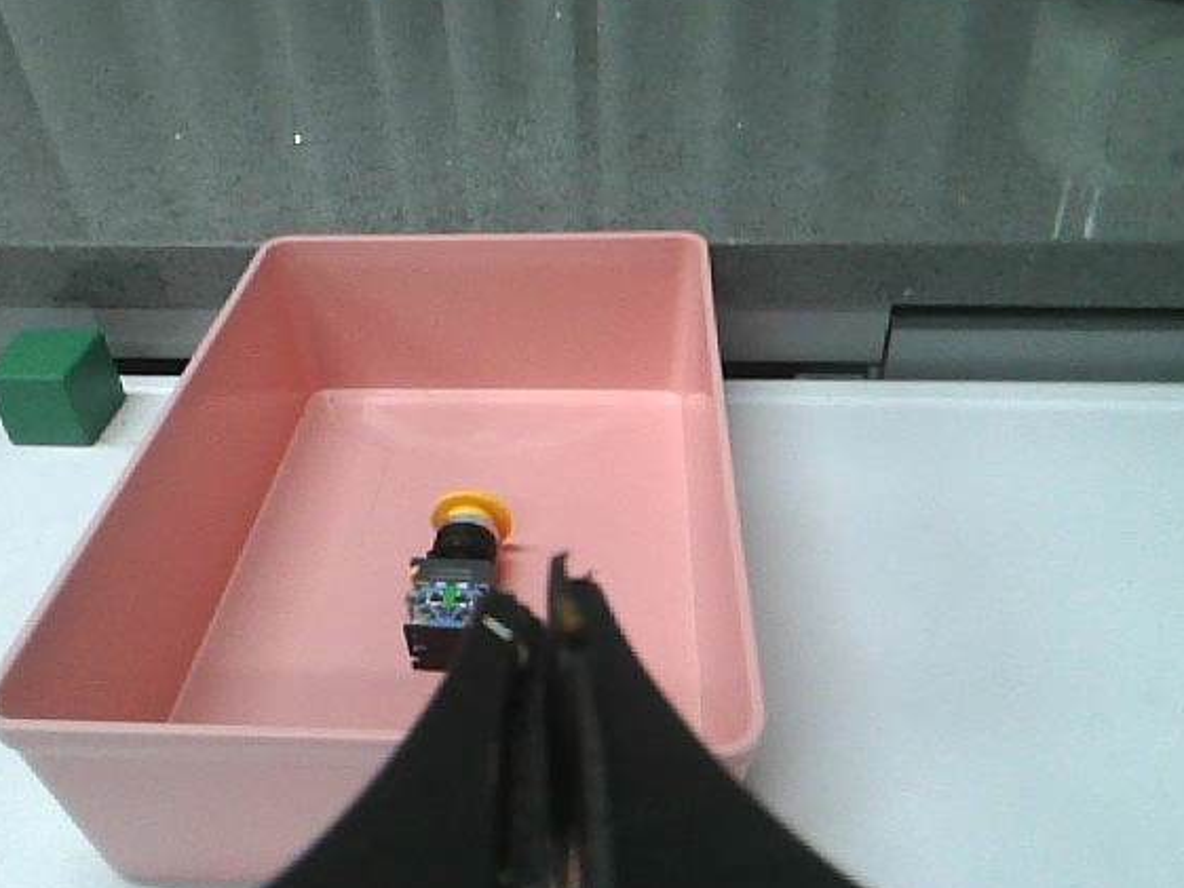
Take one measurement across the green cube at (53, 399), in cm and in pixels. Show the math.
Real size ≈ 6.5 cm
Edges: (53, 330), (53, 444)
Size in the image = 444 − 330 = 114 px
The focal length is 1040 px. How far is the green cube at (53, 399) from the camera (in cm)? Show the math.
Depth = focal length × real size / size in the image = 1040 × 6.5 / 114 = 59.3 cm
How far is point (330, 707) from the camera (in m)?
0.433
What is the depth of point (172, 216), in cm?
61.6
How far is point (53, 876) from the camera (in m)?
0.384
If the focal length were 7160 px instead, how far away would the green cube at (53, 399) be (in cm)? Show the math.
Depth = focal length × real size / size in the image = 7160 × 6.5 / 114 = 408.2 cm
